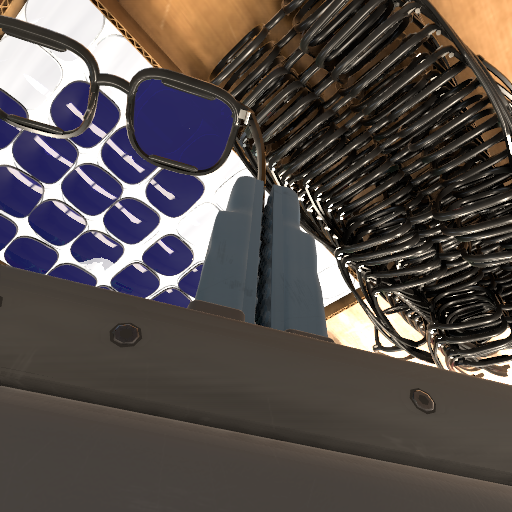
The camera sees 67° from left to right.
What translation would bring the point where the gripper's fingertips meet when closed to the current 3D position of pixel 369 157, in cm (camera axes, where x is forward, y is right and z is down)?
(13.0, 8.1, -5.2)

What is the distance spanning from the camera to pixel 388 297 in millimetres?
423

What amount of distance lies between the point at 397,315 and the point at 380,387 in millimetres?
475

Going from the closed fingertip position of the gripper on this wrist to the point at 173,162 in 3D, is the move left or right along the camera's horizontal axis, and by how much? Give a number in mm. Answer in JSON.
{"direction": "left", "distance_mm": 48}

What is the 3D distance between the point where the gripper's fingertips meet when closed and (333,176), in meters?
0.186

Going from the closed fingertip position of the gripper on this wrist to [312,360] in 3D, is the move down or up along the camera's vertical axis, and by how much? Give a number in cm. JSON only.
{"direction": "down", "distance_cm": 3.8}

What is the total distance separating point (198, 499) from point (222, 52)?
322 millimetres

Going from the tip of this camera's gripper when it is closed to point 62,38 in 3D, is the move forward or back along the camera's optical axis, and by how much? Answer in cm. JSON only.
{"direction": "forward", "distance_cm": 2.4}

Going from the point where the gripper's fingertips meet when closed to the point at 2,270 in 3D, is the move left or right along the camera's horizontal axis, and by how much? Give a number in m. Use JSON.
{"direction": "left", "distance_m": 0.043}

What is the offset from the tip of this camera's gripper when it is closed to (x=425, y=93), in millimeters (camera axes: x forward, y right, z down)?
(94, 106, -83)

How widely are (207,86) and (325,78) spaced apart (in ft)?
0.420

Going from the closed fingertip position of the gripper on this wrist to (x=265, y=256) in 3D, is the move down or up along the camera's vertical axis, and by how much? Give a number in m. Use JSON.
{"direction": "down", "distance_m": 0.021}

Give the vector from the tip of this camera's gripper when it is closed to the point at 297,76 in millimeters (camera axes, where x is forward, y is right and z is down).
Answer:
(126, 28, -109)

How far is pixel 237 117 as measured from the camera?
19.9cm

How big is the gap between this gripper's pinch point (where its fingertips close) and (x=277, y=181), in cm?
15.7

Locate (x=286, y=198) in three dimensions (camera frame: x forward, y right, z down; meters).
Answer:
(0.137, 0.011, -0.021)

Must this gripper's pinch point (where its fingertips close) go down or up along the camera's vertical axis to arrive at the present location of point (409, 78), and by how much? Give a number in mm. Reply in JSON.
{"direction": "up", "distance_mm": 90}

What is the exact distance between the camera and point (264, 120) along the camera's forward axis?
0.946ft

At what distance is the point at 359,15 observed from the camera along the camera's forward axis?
22.5cm

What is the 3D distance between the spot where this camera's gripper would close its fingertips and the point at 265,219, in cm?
1.7
